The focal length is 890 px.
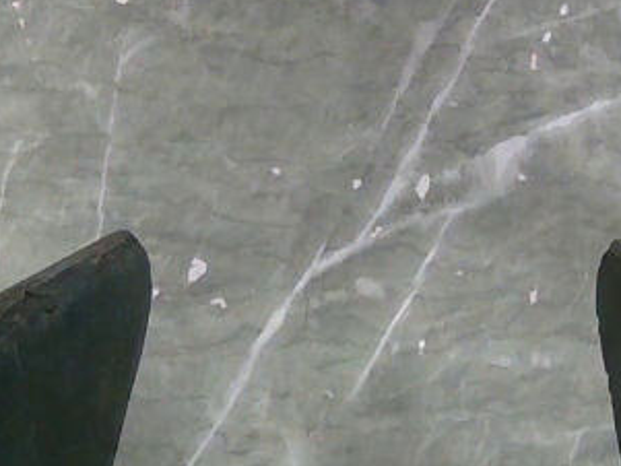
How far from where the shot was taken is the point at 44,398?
0.113m

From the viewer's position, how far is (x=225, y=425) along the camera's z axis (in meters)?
0.242

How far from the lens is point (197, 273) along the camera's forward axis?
238 millimetres

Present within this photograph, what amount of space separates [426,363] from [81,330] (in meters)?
0.150

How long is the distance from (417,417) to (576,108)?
0.104 m

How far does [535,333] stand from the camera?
26.6cm

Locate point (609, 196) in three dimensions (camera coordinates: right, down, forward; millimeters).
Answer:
(94, -11, 271)

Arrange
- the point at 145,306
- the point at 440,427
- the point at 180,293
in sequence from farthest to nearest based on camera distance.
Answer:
1. the point at 440,427
2. the point at 180,293
3. the point at 145,306

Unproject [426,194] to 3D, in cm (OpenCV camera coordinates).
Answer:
(3.4, -1.1, 25.4)

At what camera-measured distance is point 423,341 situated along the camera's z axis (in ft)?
0.842

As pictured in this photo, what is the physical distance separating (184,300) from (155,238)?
0.70 inches

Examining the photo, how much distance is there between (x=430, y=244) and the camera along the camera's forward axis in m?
0.255

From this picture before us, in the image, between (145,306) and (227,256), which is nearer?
(145,306)

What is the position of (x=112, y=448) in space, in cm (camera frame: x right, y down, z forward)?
(-2.9, 3.1, 13.8)

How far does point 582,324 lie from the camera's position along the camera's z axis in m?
0.271

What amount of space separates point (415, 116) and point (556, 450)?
11.0 cm

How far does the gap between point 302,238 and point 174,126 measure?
4.5 centimetres

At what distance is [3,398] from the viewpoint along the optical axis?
0.101 meters

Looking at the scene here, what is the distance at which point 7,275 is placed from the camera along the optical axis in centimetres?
22.5

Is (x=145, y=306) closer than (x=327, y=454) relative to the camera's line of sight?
Yes

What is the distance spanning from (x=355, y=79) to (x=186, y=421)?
0.332 feet

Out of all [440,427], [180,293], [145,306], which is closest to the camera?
[145,306]

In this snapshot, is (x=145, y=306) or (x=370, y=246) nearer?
(x=145, y=306)
